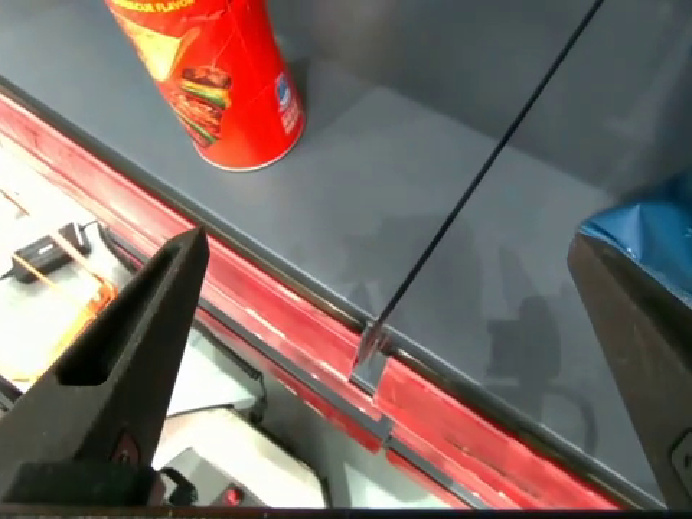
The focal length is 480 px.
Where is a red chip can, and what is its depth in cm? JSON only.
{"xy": [205, 43], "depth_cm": 18.6}
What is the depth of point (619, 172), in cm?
24.4
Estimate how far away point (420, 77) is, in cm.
28.4
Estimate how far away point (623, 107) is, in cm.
26.0
